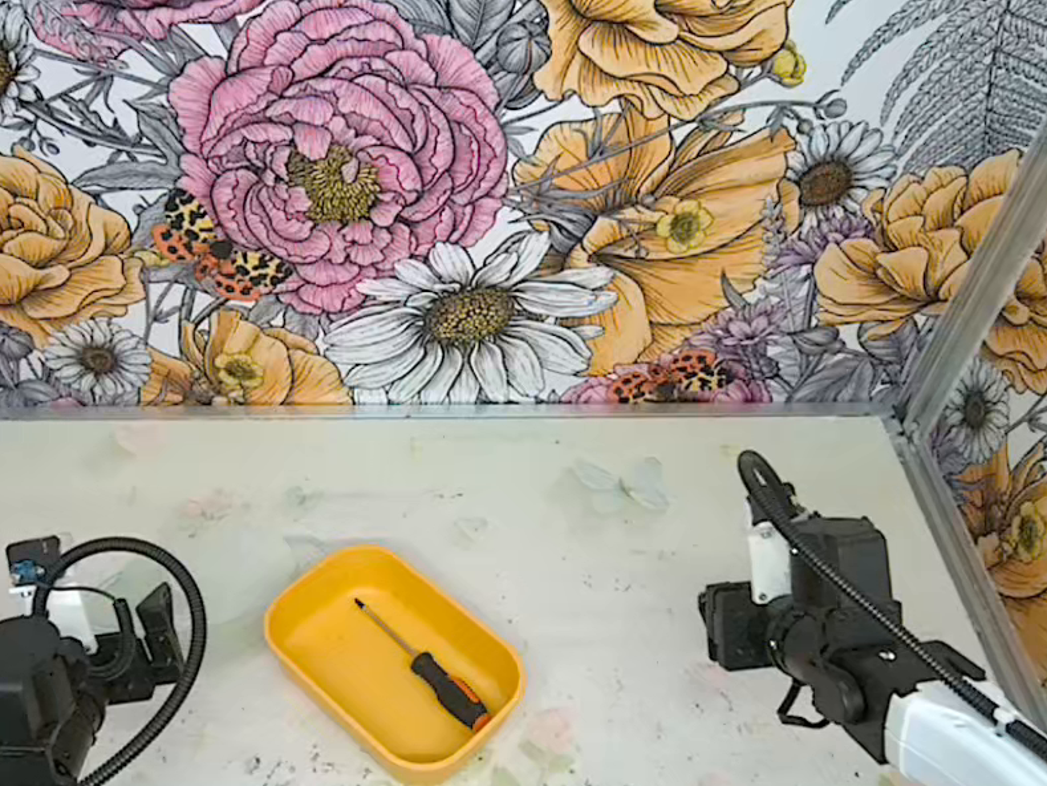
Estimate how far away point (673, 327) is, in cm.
119.0
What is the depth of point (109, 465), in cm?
119.9
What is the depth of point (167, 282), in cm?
113.0
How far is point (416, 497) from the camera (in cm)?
116.3
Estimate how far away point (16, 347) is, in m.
1.208
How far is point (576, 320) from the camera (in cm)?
117.9
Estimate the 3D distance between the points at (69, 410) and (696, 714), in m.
0.834
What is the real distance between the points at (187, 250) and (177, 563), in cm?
54.1
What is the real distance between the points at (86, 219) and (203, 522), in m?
0.348
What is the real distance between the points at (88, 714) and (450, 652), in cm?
40.4
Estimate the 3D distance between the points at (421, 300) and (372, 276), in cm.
6.5
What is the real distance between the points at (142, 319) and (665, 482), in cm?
63.9
